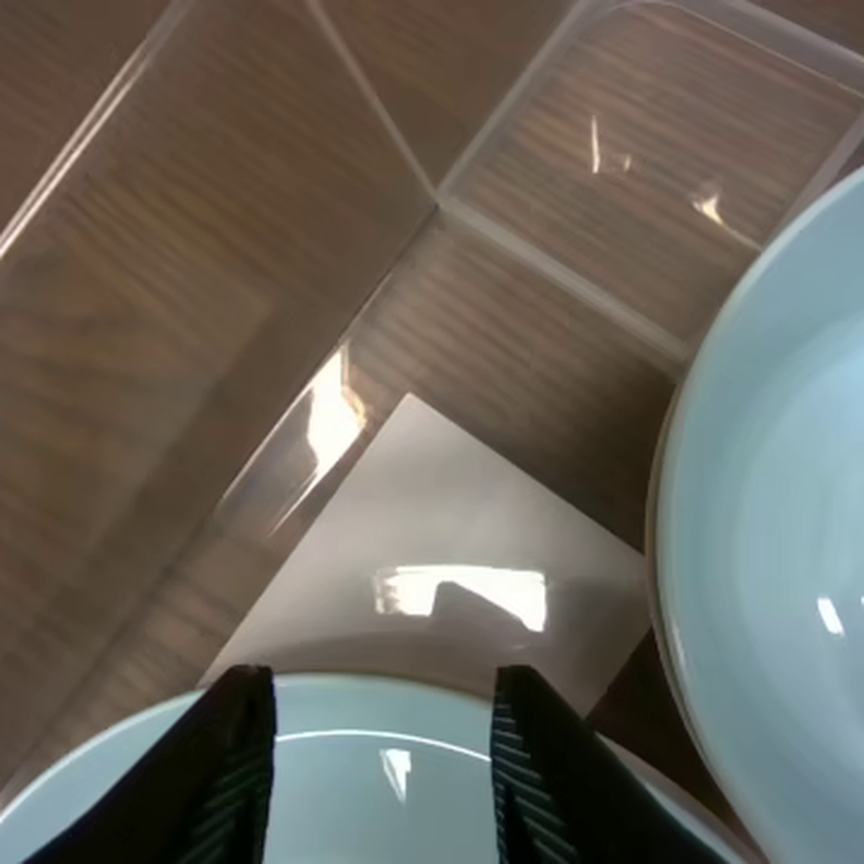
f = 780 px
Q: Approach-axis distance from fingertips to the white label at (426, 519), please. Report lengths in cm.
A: 8.2 cm.
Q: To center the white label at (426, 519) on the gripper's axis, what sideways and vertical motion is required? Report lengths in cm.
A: Right: 1.2 cm / down: 2.2 cm.
